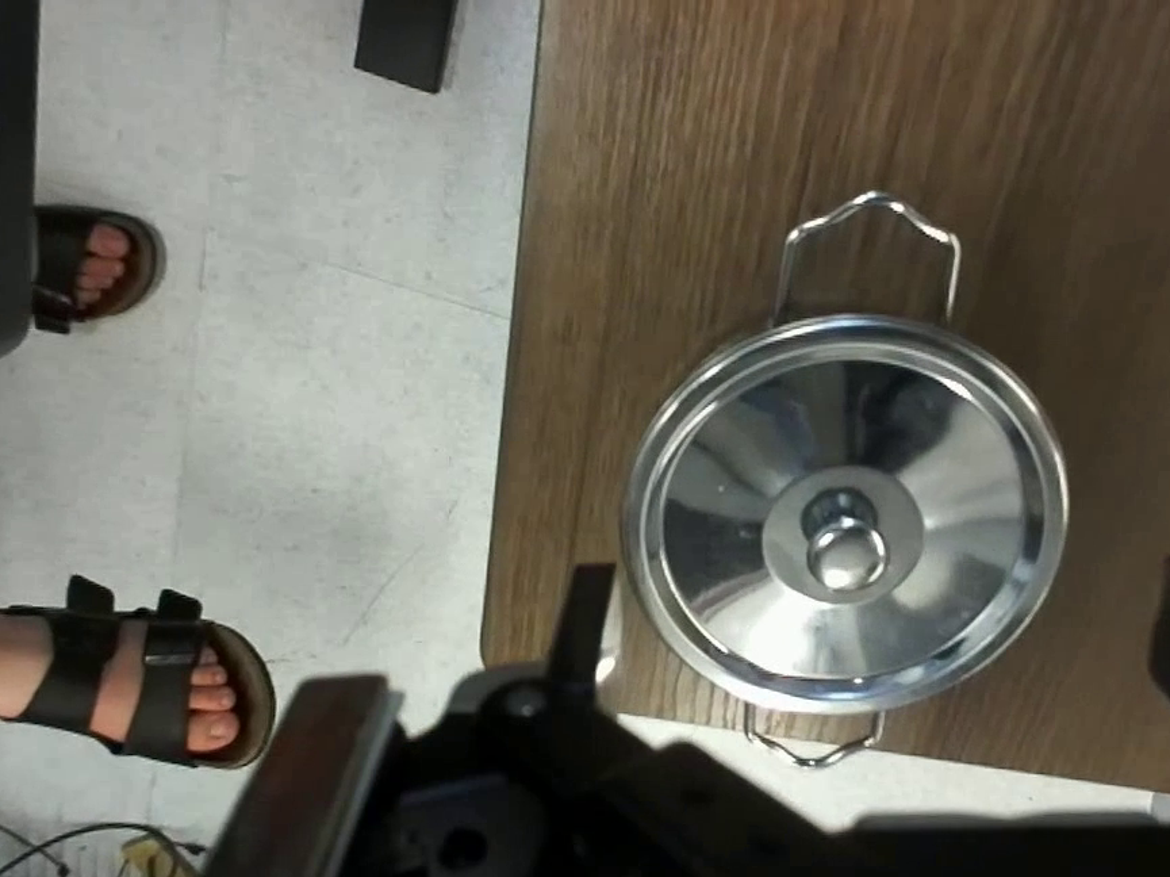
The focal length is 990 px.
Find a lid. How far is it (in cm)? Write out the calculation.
Pixel: (848, 502)
Edges: (624, 514), (1065, 514)
Span in the image = 1065 - 624 = 441 px
Real span ≈ 9.4 cm
Depth = focal length × real span / span in the image = 990 × 9.4 / 441 = 21.1 cm
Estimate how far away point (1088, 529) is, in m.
0.25
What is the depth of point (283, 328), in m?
0.90
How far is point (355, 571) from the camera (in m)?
1.00
